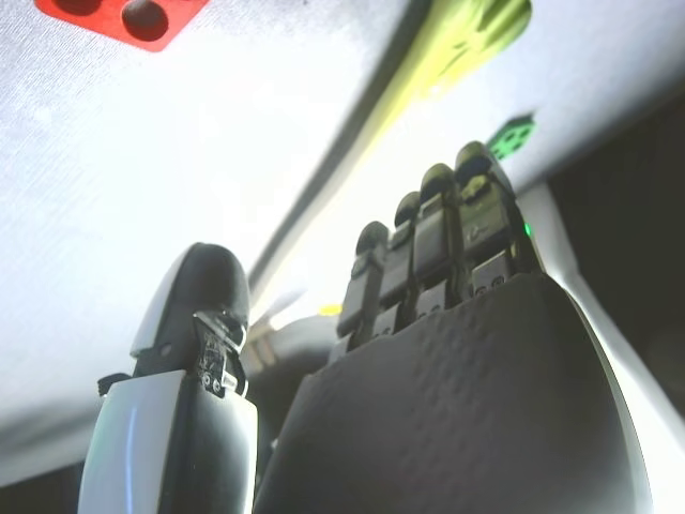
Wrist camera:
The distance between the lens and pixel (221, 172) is 0.19 m.
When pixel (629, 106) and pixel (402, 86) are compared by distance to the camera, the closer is pixel (402, 86).
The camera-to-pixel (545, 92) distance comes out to 0.28 m.
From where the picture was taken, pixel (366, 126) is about 0.20 m away.
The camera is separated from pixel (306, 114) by 0.18 m.
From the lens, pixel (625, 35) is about 0.26 m away.
